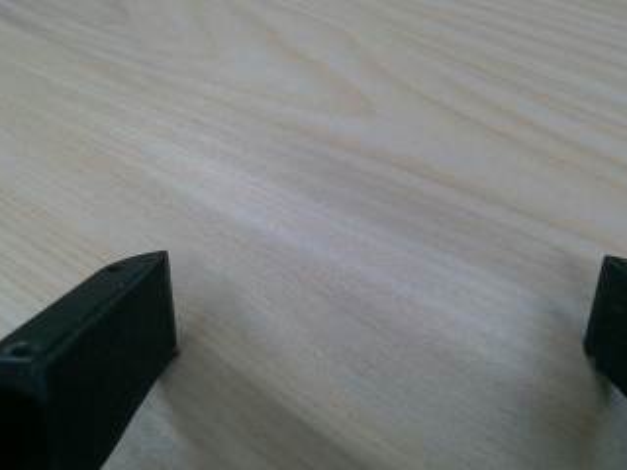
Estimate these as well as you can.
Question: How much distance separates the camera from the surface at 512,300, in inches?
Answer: 4.3 inches.

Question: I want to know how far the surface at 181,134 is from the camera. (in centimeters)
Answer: 14.3 centimeters.

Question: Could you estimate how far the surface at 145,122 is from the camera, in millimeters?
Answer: 146 millimeters.

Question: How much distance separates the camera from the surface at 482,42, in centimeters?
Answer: 15.6 centimeters.

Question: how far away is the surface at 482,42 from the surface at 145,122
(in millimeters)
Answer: 125 millimeters.

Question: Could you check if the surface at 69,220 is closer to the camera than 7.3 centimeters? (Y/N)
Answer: N.

